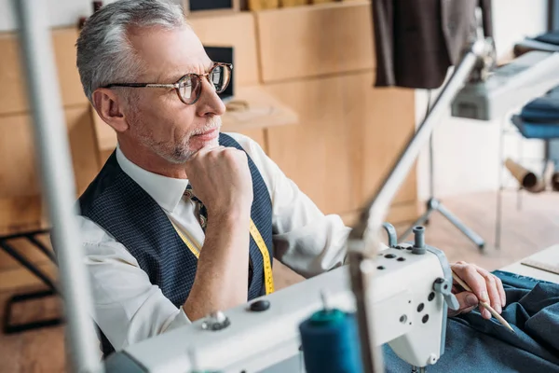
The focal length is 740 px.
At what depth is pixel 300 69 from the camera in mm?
3670

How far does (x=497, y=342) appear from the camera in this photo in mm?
1296

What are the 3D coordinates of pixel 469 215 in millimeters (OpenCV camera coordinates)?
(1055, 163, 4094)

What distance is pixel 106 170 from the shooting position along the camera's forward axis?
158cm

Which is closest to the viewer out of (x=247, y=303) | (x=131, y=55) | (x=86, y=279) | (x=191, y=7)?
(x=86, y=279)

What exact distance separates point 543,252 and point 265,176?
0.65 m

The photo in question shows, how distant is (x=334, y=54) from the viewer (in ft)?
12.2

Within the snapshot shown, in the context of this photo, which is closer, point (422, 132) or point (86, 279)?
point (86, 279)

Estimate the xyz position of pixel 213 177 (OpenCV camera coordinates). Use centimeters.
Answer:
(-13, -2, 141)

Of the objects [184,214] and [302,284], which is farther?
[184,214]

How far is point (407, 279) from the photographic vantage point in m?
1.13

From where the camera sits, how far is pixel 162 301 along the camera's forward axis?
132cm

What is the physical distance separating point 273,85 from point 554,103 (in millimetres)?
1312

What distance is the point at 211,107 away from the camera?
1.53 m

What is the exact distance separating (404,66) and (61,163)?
3.02 m

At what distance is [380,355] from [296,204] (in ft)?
1.98

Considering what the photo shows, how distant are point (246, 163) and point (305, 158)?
237cm

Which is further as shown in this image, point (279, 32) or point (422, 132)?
point (279, 32)

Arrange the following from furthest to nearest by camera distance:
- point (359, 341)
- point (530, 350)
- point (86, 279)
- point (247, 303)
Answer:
point (530, 350)
point (247, 303)
point (359, 341)
point (86, 279)

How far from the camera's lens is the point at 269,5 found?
3572 millimetres

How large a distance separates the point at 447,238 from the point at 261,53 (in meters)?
1.34

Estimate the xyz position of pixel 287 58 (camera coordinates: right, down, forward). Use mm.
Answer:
(39, -633, 3633)

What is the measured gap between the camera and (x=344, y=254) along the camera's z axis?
1.67 meters
